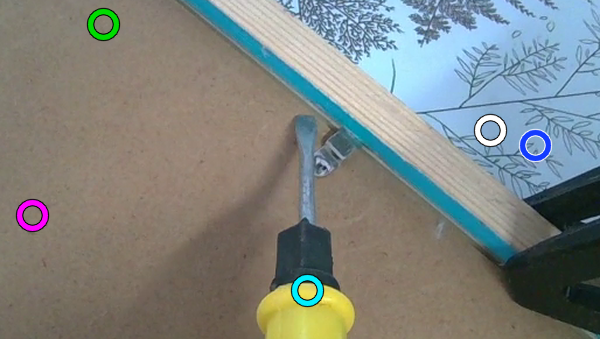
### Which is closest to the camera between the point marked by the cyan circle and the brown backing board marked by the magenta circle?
point marked by the cyan circle

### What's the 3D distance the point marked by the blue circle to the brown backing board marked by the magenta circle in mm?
160

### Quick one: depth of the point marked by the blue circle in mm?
177

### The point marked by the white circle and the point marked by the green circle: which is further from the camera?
point marked by the white circle

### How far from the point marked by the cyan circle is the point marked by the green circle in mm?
108

